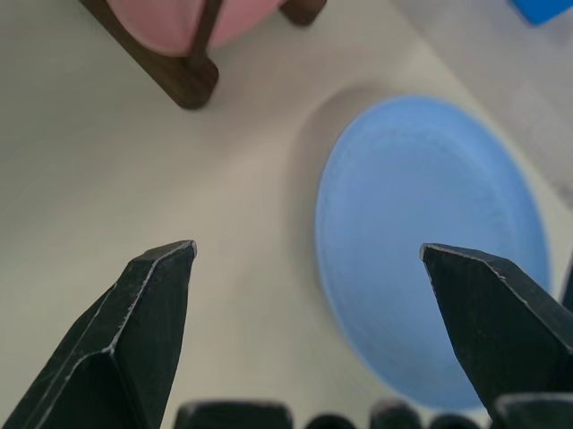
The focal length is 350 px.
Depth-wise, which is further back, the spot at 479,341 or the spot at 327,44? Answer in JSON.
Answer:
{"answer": "spot at 327,44"}
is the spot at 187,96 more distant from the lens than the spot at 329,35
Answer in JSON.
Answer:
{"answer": false}
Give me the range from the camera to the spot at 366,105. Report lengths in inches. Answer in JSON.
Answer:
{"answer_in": 10.0}
